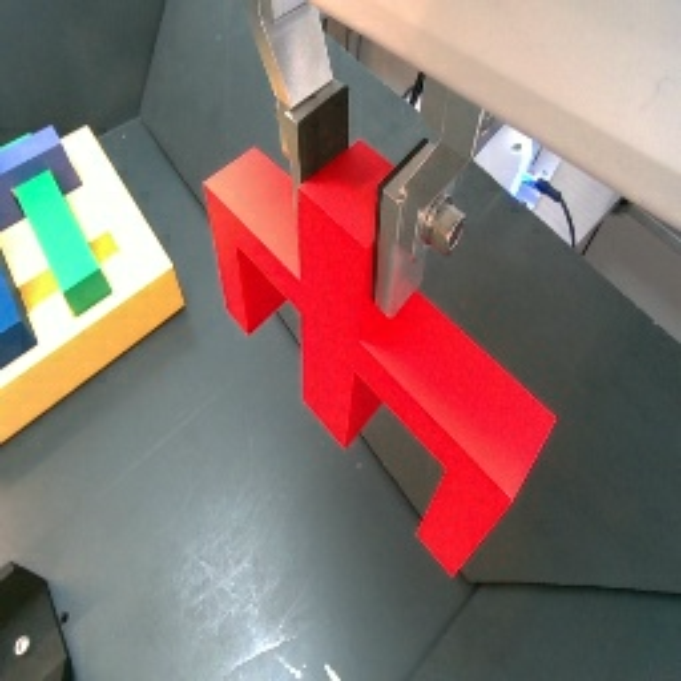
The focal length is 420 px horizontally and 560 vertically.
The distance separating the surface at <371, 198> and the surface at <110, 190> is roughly 0.442 meters.
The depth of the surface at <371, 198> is 0.132 meters.
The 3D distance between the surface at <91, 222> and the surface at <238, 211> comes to 0.360 meters.
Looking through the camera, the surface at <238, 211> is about 0.174 meters away.
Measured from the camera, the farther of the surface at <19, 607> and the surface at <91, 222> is the surface at <91, 222>.
